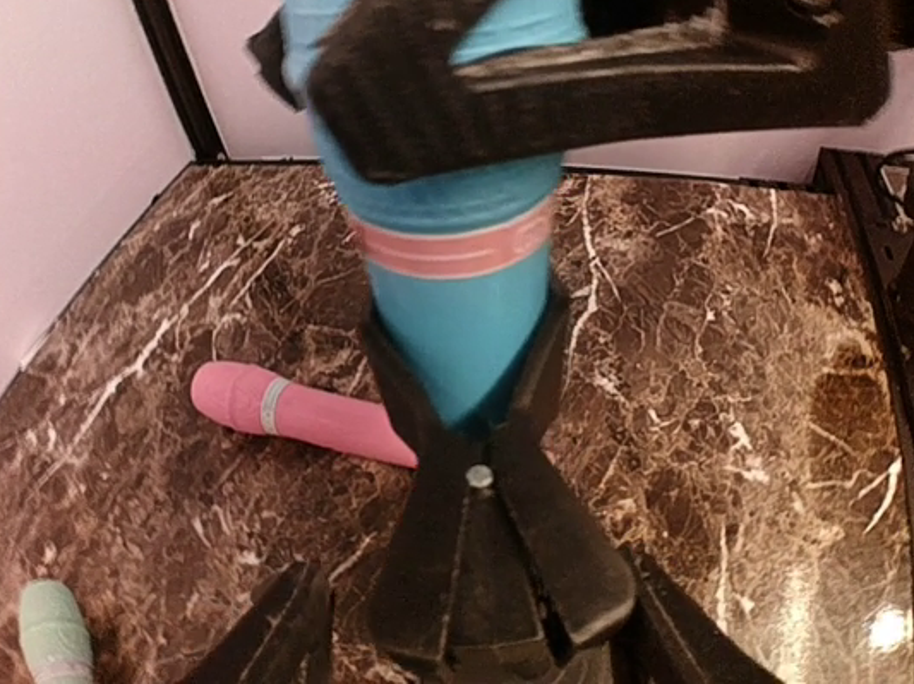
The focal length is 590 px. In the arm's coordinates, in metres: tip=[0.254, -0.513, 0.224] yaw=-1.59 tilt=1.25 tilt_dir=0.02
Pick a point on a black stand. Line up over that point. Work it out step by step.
Black stand: at (479, 546)
Going straight down, the gripper lands at: (471, 587)
Offset right in the image ≈ 0.004 m
Offset up in the image ≈ 0.001 m
Image right, in the arm's axes = (cos(yaw), sin(yaw)) = (cos(-1.59), sin(-1.59)) = (-0.019, -1.000)
Image up, in the arm's axes = (-sin(yaw), cos(yaw)) = (1.000, -0.019)
Move = offset right × image right + offset up × image up = 0.004 × (-0.019, -1.000) + 0.001 × (1.000, -0.019) = (0.001, -0.004) m
Goal = tip + move = (0.254, -0.513) + (0.001, -0.004) = (0.255, -0.517) m
Length of the move = √(0.001² + (-0.004)²) = 0.004 m
Lined up before moving (within 0.02 m)? 0.004 < 0.02, so yes
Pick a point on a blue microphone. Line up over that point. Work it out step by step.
Blue microphone: at (446, 335)
Going straight down, the gripper lands at: (471, 587)
Offset right in the image ≈ 0.000 m
Offset up in the image ≈ 0.035 m
Image right, in the arm's axes = (cos(yaw), sin(yaw)) = (cos(-1.59), sin(-1.59)) = (-0.019, -1.000)
Image up, in the arm's axes = (-sin(yaw), cos(yaw)) = (1.000, -0.019)
Move = offset right × image right + offset up × image up = 0.000 × (-0.019, -1.000) + 0.035 × (1.000, -0.019) = (0.035, -0.001) m
Goal = tip + move = (0.254, -0.513) + (0.035, -0.001) = (0.289, -0.514) m
Length of the move = √(0.035² + (-0.001)²) = 0.035 m
Lined up before moving (within 0.02 m)? 0.035 ≥ 0.02, so no
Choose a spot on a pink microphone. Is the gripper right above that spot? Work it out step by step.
Pink microphone: at (307, 414)
Going straight down, the gripper lands at: (471, 587)
Offset right in the image ≈ -0.117 m
Offset up in the image ≈ 0.163 m
Image right, in the arm's axes = (cos(yaw), sin(yaw)) = (cos(-1.59), sin(-1.59)) = (-0.019, -1.000)
Image up, in the arm's axes = (-sin(yaw), cos(yaw)) = (1.000, -0.019)
Move = offset right × image right + offset up × image up = -0.117 × (-0.019, -1.000) + 0.163 × (1.000, -0.019) = (0.165, 0.114) m
Goal = tip + move = (0.254, -0.513) + (0.165, 0.114) = (0.419, -0.399) m
Length of the move = √(0.165² + 0.114²) = 0.201 m
Lined up (within 0.02 m)? 0.201 ≥ 0.02, so no
